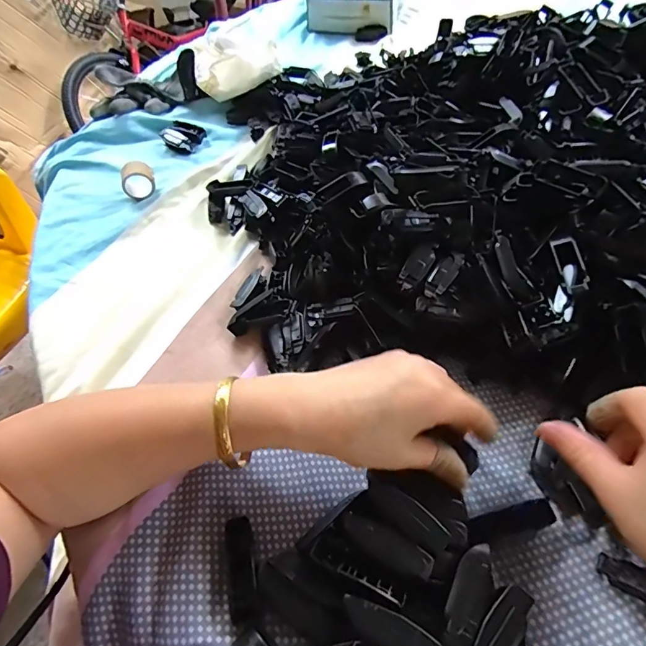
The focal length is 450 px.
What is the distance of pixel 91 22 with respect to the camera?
1844mm

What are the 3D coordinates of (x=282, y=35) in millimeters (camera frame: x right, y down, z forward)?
(-66, -468, 720)

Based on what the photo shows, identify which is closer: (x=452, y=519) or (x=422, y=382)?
(x=422, y=382)

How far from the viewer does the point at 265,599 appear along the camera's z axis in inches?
10.47

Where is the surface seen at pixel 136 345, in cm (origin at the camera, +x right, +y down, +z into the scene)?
(-16.0, 1.9, 38.3)

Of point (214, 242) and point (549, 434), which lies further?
point (214, 242)

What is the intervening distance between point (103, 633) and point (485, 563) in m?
0.235

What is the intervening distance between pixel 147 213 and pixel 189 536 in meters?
0.336

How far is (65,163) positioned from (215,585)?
0.524 metres

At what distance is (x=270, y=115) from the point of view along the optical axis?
0.570 meters

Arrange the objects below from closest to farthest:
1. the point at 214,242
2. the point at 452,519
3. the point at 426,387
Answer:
the point at 426,387
the point at 452,519
the point at 214,242

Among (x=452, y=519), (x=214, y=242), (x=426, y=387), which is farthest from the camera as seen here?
(x=214, y=242)

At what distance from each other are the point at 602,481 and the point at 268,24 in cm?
84.5

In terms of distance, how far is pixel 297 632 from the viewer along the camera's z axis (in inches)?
10.18

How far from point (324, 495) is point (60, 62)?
2176 mm

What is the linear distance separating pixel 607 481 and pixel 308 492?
17.6 centimetres

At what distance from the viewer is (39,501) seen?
0.871 feet

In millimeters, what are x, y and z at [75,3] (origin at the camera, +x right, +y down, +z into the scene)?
(-991, -1283, 1776)

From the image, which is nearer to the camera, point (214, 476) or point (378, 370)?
point (378, 370)

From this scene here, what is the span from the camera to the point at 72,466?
265 millimetres

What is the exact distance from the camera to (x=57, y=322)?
0.409 metres

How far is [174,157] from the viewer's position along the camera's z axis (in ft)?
1.824

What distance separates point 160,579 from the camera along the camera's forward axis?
278 mm
